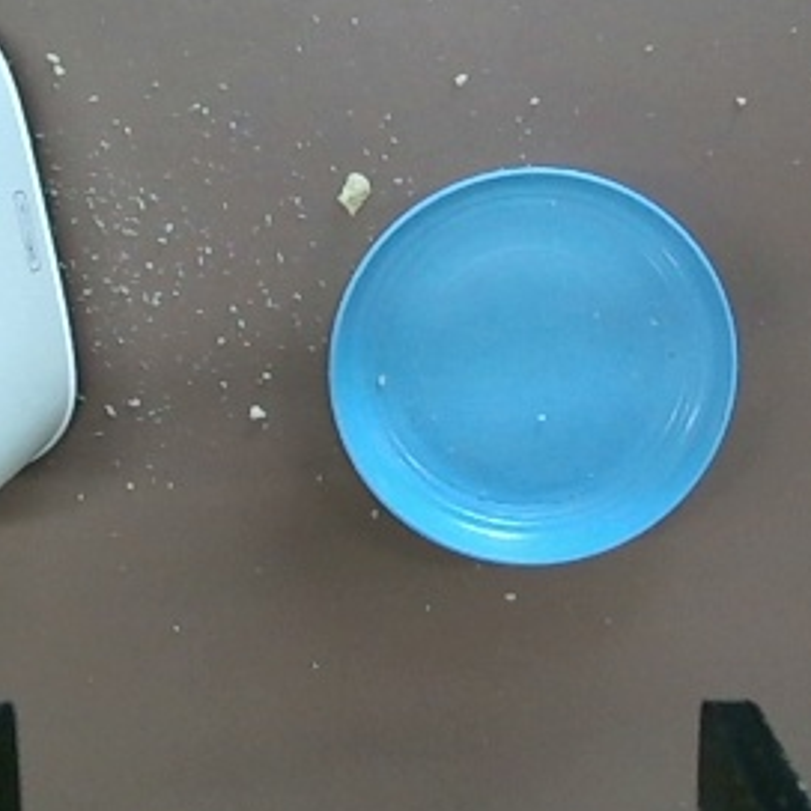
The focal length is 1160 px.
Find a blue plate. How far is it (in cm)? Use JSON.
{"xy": [535, 338], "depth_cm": 57.5}
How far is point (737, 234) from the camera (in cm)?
57.5
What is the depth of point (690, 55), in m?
0.559
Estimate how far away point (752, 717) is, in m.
0.139
